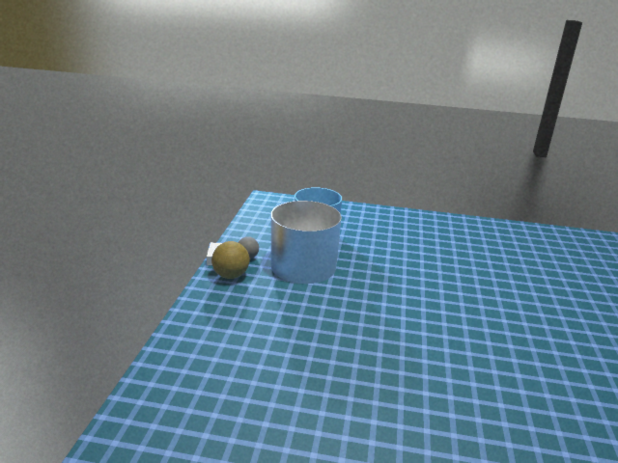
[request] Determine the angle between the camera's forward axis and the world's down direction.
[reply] 63°
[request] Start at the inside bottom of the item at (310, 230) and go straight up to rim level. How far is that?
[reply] 4 inches
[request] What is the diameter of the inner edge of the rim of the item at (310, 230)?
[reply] 5 inches
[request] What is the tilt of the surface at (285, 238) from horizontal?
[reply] 90°
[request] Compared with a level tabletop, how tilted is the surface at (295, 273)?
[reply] 88°
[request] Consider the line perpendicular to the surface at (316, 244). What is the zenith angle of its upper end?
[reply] 90°
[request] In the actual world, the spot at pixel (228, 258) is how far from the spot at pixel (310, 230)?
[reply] 8 inches
